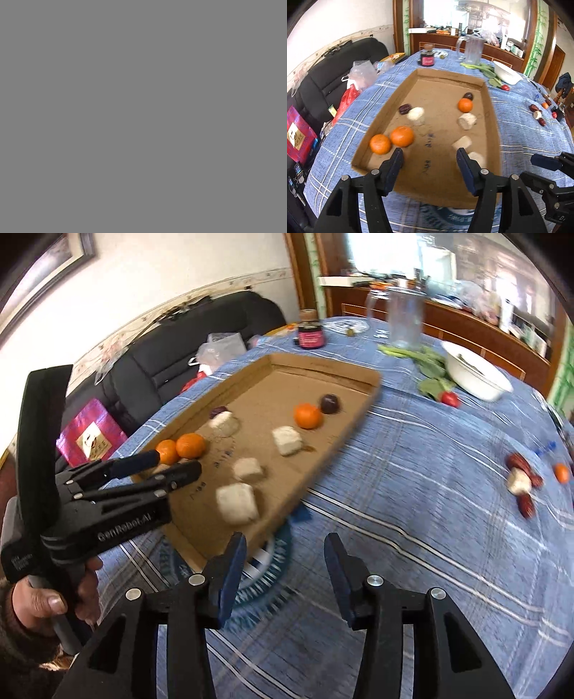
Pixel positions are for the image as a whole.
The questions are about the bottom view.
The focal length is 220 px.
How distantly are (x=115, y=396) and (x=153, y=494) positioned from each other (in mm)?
1094

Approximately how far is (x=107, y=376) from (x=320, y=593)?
1.22 m

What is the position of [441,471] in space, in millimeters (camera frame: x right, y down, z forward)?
(168, -9, 191)

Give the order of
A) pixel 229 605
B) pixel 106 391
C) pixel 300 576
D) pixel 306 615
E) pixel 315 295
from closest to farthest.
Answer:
pixel 229 605
pixel 306 615
pixel 300 576
pixel 106 391
pixel 315 295

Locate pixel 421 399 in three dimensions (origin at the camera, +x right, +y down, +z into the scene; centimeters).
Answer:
(19.3, -11.3, 25.0)

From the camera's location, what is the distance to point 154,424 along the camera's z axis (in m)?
0.32

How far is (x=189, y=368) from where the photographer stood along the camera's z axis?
37.31 inches

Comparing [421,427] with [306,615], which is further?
[421,427]

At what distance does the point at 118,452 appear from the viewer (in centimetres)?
30.1

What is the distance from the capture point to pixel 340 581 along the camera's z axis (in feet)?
0.27

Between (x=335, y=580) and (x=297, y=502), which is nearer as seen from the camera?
(x=335, y=580)

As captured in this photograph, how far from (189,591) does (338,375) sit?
12.65 inches

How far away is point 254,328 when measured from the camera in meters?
1.04

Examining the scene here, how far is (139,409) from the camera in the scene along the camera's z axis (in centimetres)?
88.6

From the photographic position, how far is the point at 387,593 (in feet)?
0.21

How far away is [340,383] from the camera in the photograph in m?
0.30

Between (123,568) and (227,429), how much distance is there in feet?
0.70
